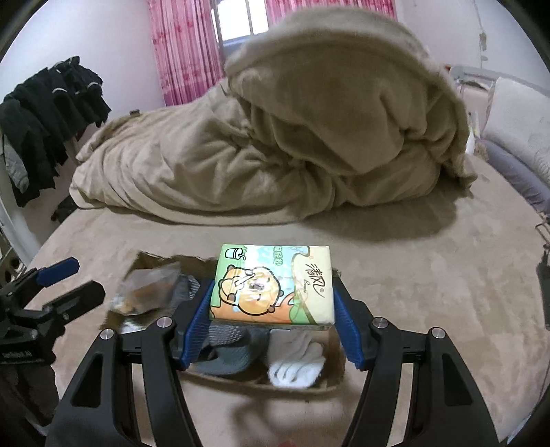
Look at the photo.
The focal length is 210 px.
Between the tissue pack at pixel (273, 285) and the point at (97, 302), the distance is 12.5 centimetres.
Between the point at (422, 261) and the open cardboard box at pixel (339, 371), the distance is 24.0 centimetres.
Between the point at (286, 351) and the point at (256, 330), the distance is 4.5 centimetres.
